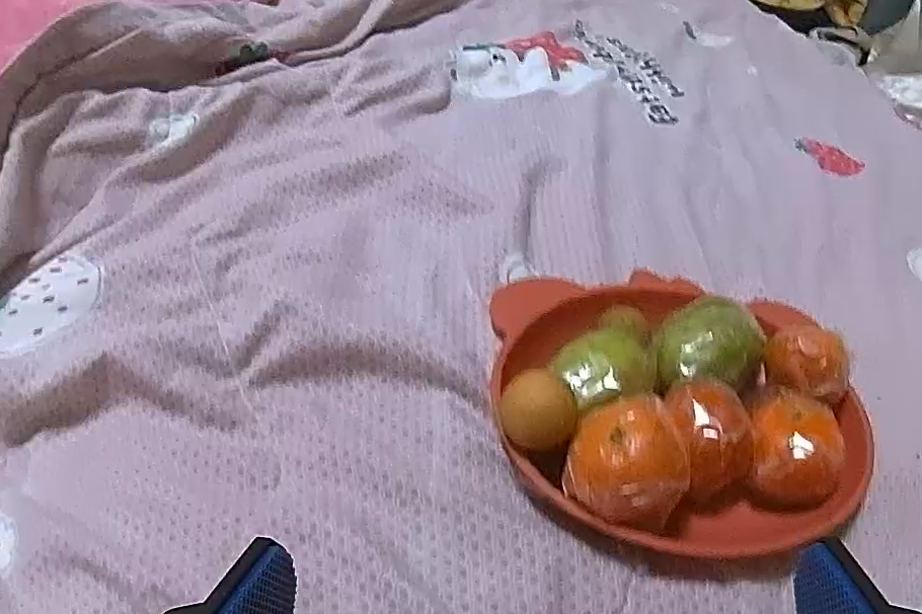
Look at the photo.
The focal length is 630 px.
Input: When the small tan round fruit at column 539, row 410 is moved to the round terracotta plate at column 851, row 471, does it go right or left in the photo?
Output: right
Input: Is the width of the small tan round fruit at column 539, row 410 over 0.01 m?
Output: yes
